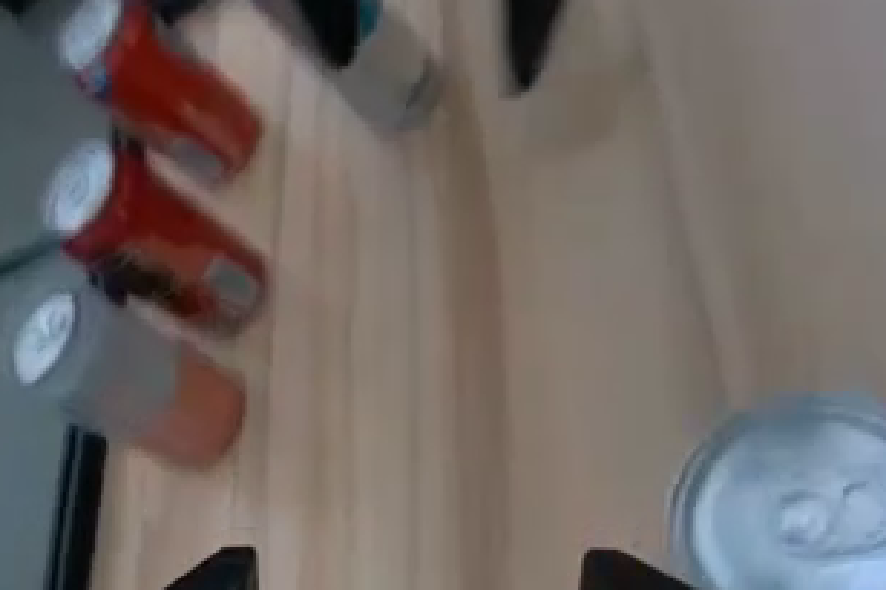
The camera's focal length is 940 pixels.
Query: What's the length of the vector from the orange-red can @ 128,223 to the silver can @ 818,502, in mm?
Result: 376
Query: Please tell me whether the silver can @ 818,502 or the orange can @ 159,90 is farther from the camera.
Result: orange can
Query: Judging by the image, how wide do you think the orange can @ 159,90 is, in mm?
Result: 60
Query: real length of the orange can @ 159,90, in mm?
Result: 131
